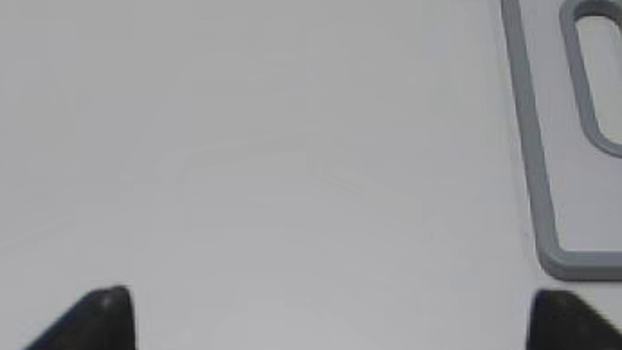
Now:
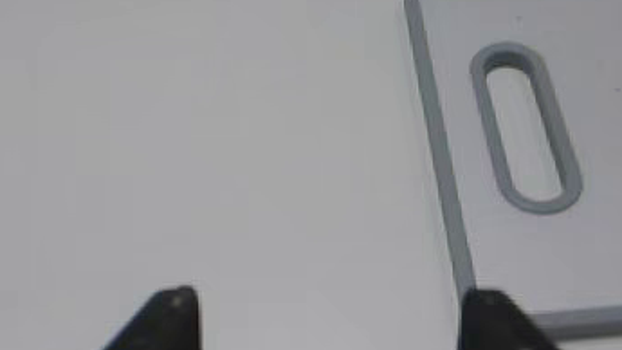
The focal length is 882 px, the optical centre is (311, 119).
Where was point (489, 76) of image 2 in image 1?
[578, 23]
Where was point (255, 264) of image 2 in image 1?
[328, 187]
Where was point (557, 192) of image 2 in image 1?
out of view
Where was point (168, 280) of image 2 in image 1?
[241, 195]
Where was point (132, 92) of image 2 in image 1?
[214, 16]
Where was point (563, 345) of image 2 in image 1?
out of view
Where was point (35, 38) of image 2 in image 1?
out of view
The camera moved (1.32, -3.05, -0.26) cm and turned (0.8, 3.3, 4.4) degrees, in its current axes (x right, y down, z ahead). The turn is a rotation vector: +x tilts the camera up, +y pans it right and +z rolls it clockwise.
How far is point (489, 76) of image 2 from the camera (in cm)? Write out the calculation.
Match in image 1: (578, 23)
Lens distortion: small
With the camera's turn undone = (578, 23) rotated by (-0.8, -3.3, -4.4) degrees = (516, 19)
Shift in y = 19 - 76 = -57 px
Pixels from centre = 19 - 119 = -100 px
Depth = (focal length · move down - pixels from centre · move ahead) / shift = (882 · (-3.05) - (-100) · (-0.26)) / (-57) = (-2690.1 - 26) / (-57) = -2716.1 / (-57) = 47.7 cm
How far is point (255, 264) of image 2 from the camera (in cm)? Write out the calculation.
Match in image 1: (328, 187)
Lens distortion: small
With the camera's turn undone = (328, 187) rotated by (-0.8, -3.3, -4.4) degrees = (283, 200)
Shift in y = 200 - 264 = -64 px
Pixels from centre = 200 - 119 = 81 px
Depth = (focal length · move down - pixels from centre · move ahead) / shift = (882 · (-3.05) - 81 · (-0.26)) / (-64) = (-2690.1 - (-21.06)) / (-64) = -2669.04 / (-64) = 41.7 cm
